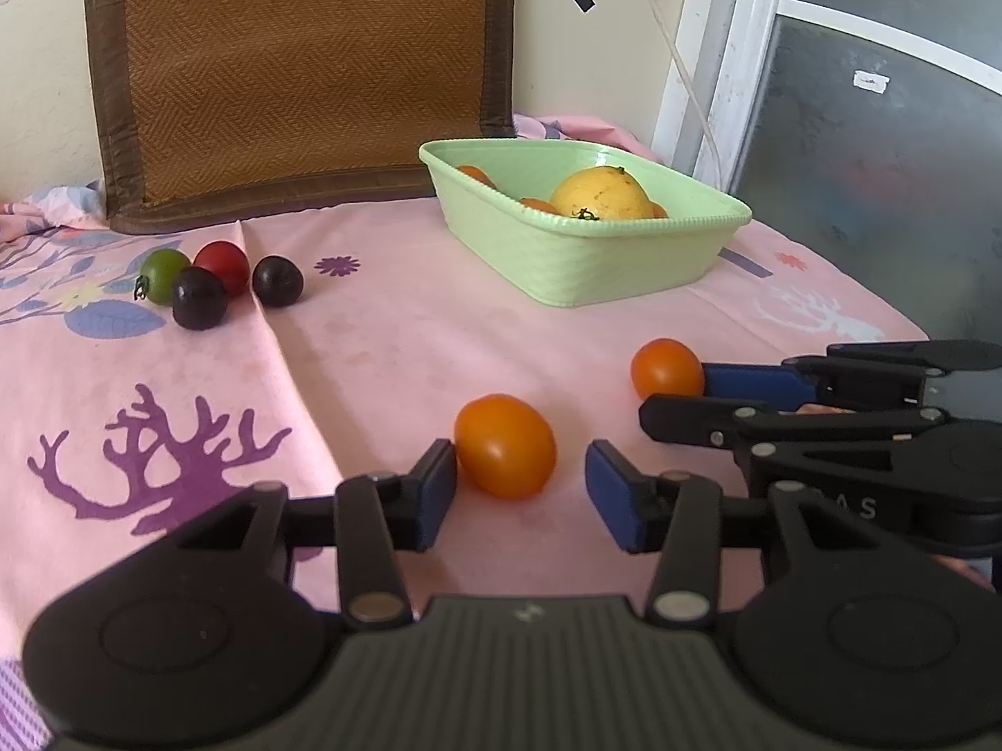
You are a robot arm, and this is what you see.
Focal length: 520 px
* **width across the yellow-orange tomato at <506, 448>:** 0.034 metres
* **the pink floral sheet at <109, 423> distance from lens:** 0.145 metres
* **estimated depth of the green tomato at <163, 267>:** 0.203 metres
